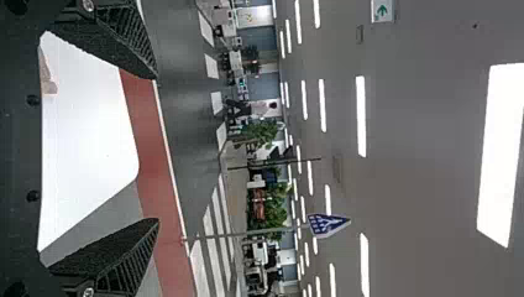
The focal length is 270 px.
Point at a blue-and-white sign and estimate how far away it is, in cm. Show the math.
Location: (326, 225)
Edge pixels: (309, 225), (346, 225)
Size in the image = 346 - 309 = 37 px
True size ≈ 42.7 cm
Distance from the camera = focal length * true size / size in the image = 270 * 42.7 / 37 = 311.6 cm
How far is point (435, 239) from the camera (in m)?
2.730
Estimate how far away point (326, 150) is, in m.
6.917
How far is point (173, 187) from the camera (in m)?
3.296
